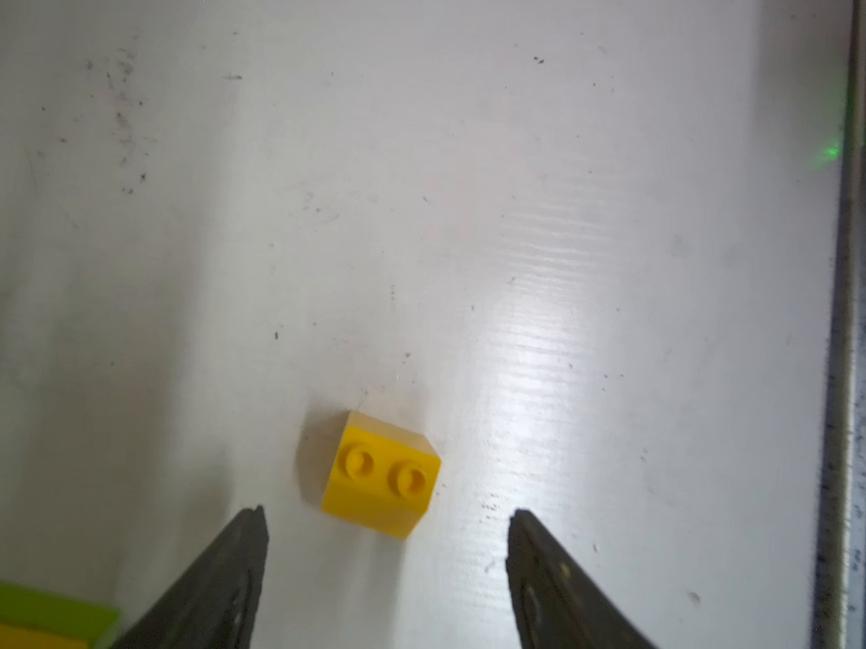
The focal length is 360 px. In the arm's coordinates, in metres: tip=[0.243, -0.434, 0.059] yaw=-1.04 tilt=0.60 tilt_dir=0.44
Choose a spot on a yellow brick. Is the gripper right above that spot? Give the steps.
Yellow brick: pixel (381, 478)
Spot straight below the gripper: (385, 512)
Offset right in the picture ≈ -0.002 m
Offset up in the picture ≈ 0.009 m
Picture right, in the arm's axes = (cos(yaw), sin(yaw)) = (cos(-1.04), sin(-1.04)) = (0.506, -0.862)
Picture up, in the arm's axes = (-sin(yaw), cos(yaw)) = (0.862, 0.506)
Move = offset right × picture right + offset up × picture up = -0.002 × (0.506, -0.862) + 0.009 × (0.862, 0.506) = (0.007, 0.006) m
Target = tip + move = (0.243, -0.434) + (0.007, 0.006) = (0.250, -0.428) m
Distance to move = √(0.007² + 0.006²) = 0.009 m
Lined up (within 0.02 m)? 0.009 < 0.02, so yes
